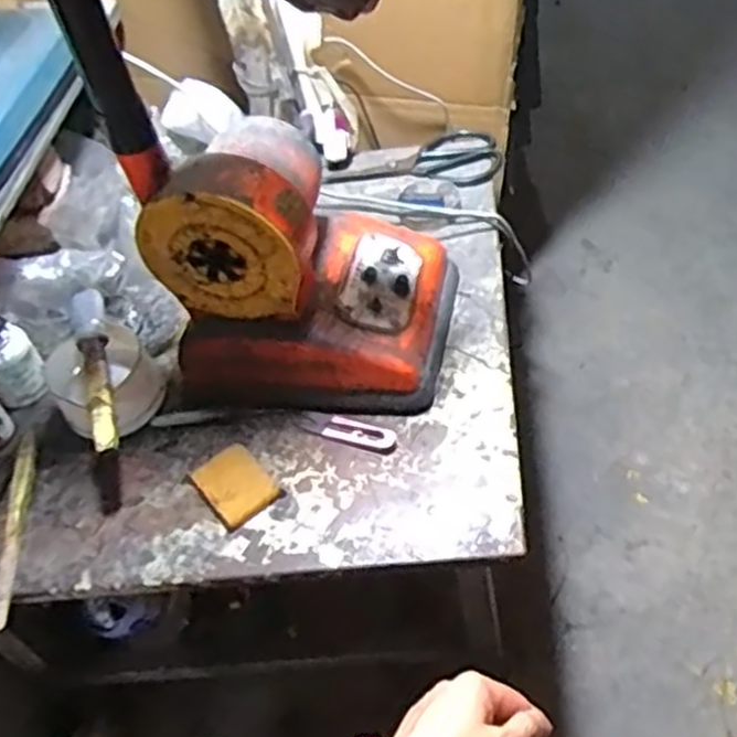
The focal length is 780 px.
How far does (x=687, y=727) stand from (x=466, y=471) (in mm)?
454

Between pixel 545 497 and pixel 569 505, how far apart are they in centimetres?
3.7

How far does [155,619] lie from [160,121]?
56.1cm

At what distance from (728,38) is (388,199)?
1328 mm

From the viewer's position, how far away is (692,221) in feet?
4.445

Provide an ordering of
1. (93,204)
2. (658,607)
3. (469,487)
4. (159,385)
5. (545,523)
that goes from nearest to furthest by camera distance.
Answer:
(469,487)
(159,385)
(93,204)
(658,607)
(545,523)

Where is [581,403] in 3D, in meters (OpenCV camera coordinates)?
(0.324, 0.050, 1.141)

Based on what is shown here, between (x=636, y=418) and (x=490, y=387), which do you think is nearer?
(x=490, y=387)

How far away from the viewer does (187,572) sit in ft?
2.195

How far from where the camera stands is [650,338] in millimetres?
1196

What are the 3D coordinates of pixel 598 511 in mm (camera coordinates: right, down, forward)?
(314, 190, 1034)

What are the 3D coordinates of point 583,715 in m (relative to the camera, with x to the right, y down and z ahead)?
(0.247, 0.387, 0.887)

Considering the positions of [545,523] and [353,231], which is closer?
[353,231]

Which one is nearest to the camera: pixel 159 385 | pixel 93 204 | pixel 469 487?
pixel 469 487

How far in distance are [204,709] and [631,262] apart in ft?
3.054

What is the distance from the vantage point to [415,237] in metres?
0.780

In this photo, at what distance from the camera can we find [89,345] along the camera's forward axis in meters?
0.750

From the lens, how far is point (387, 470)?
691 mm

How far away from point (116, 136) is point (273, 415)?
28.3cm

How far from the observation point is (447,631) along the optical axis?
3.047 feet

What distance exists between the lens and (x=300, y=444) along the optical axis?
2.378ft

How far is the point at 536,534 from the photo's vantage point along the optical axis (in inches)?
40.88

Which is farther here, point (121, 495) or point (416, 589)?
point (416, 589)
